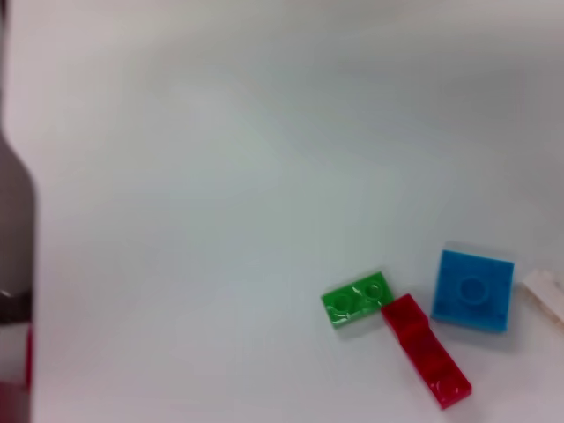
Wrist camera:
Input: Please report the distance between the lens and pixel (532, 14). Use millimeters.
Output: About 300 mm.
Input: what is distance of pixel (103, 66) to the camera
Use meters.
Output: It's roughly 0.329 m from the lens.
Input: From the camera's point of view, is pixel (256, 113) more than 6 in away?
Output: Yep
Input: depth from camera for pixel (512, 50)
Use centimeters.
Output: Pixel (512, 50) sits about 29.4 cm away.
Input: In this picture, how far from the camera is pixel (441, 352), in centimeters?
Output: I'd estimate 23.4 cm.
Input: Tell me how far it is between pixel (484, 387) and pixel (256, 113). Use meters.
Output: roughly 0.181 m
